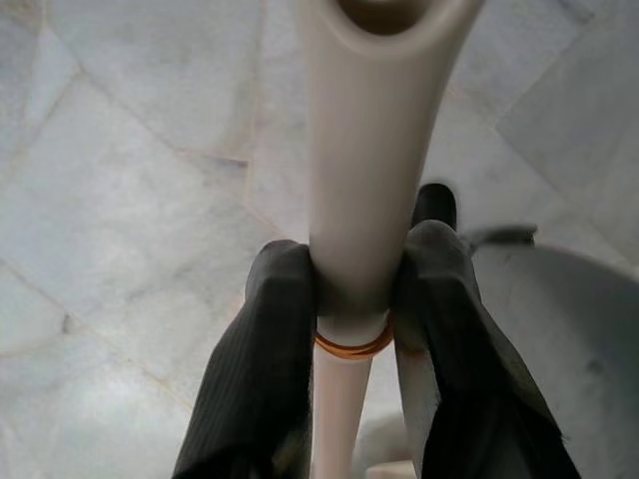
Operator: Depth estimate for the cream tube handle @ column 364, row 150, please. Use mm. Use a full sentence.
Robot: Relative to the camera, the cream tube handle @ column 364, row 150 sits at a depth of 64 mm.
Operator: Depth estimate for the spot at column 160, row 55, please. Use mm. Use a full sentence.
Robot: Relative to the camera, the spot at column 160, row 55 sits at a depth of 575 mm.
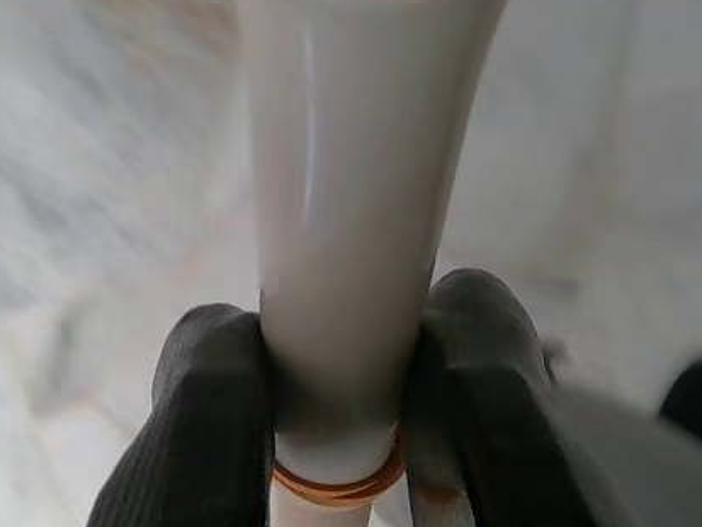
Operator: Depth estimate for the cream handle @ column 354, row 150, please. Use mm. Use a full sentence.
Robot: Relative to the camera, the cream handle @ column 354, row 150 sits at a depth of 65 mm.
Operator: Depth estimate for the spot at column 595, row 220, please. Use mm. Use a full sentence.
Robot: Relative to the camera, the spot at column 595, row 220 sits at a depth of 605 mm.
